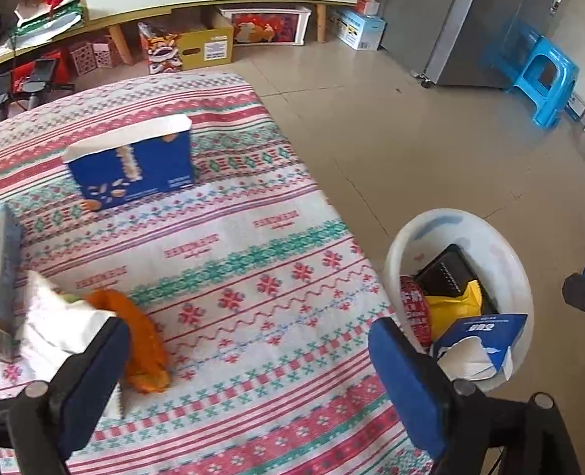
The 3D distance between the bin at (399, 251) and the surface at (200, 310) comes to 176 mm.
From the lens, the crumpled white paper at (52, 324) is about 140 mm away.
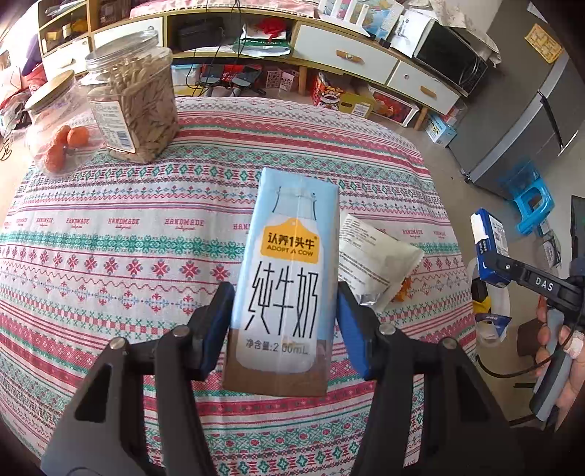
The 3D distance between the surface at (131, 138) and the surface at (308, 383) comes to 269 mm.
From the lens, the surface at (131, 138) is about 192 mm away.
